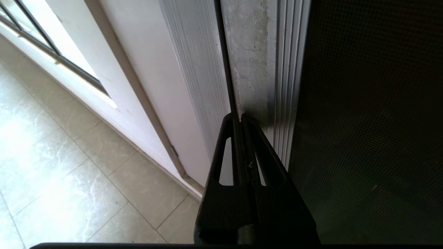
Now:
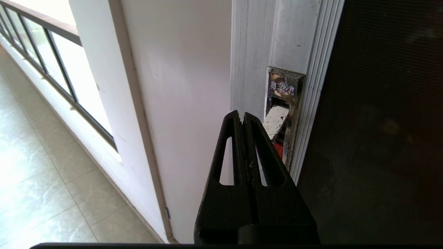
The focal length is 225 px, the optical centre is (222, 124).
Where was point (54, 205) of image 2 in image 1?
[69, 162]
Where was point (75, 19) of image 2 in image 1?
out of view
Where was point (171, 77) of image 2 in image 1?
out of view
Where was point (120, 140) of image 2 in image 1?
[107, 82]
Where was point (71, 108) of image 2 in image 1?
[56, 63]
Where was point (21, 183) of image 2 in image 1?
[33, 146]
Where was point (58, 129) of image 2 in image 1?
[55, 90]
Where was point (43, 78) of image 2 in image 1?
[19, 36]
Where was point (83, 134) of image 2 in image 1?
[77, 89]
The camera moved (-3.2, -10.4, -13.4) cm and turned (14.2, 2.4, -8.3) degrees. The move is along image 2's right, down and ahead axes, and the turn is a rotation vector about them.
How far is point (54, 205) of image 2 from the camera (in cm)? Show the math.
In image 1: (69, 162)
Lens distortion: small
Corrected for the turn = (69, 162) rotated by (-14.2, -2.4, 8.3) degrees = (36, 199)
Disparity in x = 36 - 54 = -18 px
Pixels from centre = 36 - 222 = -186 px
Depth = (focal length * move right - pixels from centre * move ahead) / disparity = (225 * (-3.2) - (-186) * (-13.4)) / (-18) = (-720 - 2492.4) / (-18) = -3212.4 / (-18) = 178.5 cm
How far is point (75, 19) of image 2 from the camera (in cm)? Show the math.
In image 1: out of view, so can't triangulate
Estimated depth: about 92.2 cm
